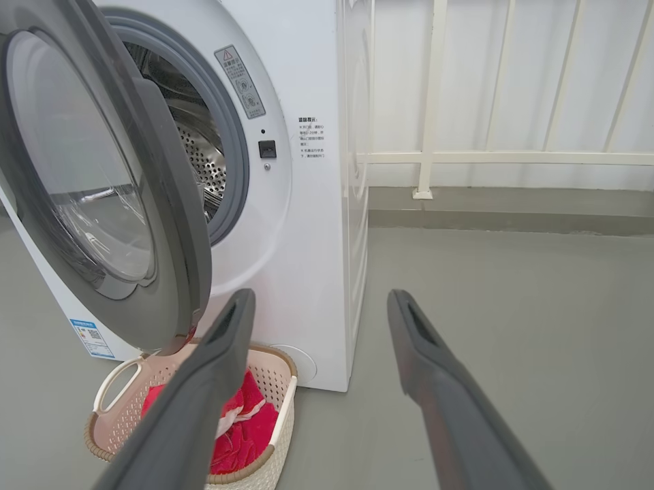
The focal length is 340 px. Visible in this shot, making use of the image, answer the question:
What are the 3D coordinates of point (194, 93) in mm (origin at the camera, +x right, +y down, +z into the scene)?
(-175, -198, 445)

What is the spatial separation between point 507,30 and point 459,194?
1.753 ft

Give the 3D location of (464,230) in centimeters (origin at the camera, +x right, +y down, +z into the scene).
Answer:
(49.0, -5.0, 124.1)

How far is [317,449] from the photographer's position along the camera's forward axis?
55.1cm

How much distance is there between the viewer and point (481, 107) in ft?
4.094

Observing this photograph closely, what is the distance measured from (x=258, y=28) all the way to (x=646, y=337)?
0.971 m

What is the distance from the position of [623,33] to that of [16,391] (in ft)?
6.295

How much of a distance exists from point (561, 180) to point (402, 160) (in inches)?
24.55

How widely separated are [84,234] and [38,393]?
0.467 meters

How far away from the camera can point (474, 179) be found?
4.600ft

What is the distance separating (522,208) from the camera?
1204 mm

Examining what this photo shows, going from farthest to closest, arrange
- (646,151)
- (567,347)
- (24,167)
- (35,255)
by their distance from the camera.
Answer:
1. (646,151)
2. (567,347)
3. (35,255)
4. (24,167)

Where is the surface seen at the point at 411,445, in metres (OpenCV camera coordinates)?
(0.142, 0.342, 0.552)

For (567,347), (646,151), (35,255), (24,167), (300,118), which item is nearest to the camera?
(300,118)

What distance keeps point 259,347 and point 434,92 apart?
3.451 feet

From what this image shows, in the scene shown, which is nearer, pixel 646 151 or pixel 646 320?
pixel 646 320

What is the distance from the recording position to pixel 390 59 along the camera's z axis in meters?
1.225

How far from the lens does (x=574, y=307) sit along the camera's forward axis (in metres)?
0.844

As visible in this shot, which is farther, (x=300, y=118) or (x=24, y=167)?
(x=24, y=167)

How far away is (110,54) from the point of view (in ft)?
0.730

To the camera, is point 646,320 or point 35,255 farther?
point 646,320

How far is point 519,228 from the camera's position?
1196 mm

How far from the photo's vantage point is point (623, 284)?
2.995ft
